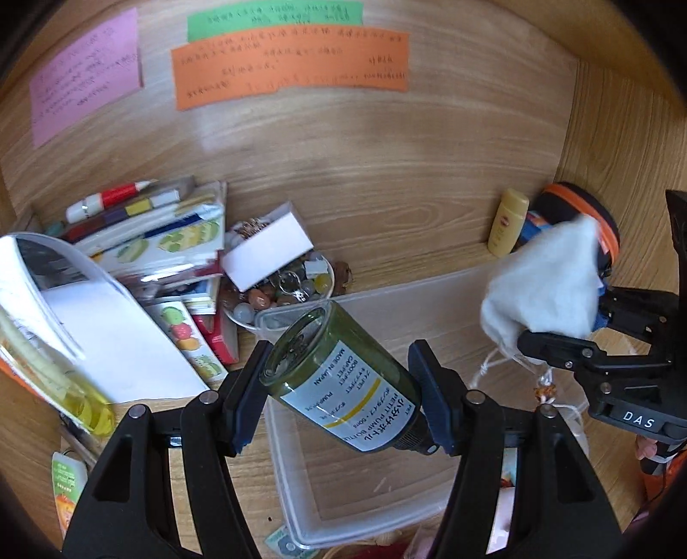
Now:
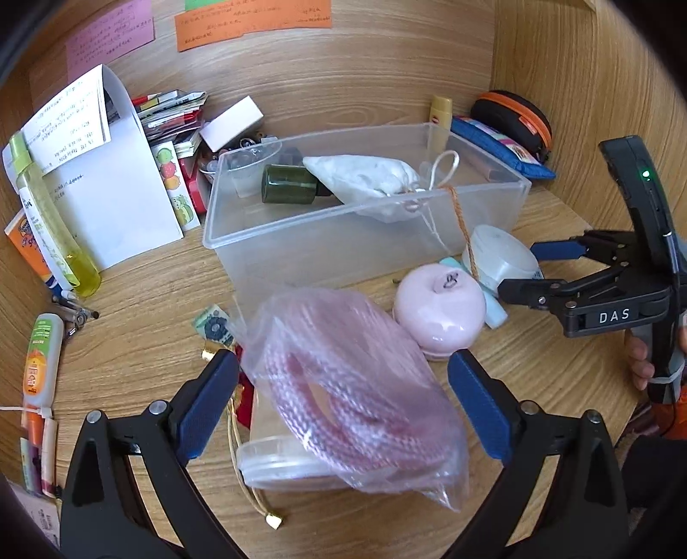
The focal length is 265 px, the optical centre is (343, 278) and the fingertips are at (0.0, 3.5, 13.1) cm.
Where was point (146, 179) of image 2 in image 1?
[149, 343]
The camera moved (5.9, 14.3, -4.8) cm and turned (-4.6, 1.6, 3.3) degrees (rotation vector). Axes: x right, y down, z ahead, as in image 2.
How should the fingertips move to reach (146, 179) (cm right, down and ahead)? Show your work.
Same point in image 1: (149, 343)
Lens distortion: too large to triangulate
Estimated depth ≈ 19.8 cm
Right of the camera ≈ -19.9 cm
Down from the camera ≈ -10.0 cm
From the fingertips = (right, down, depth) - fingertips = (-19.9, -10.0, 19.8) - (0.0, 3.5, 13.1) = (-19.9, -13.5, 6.7) cm
Between the fingers? no
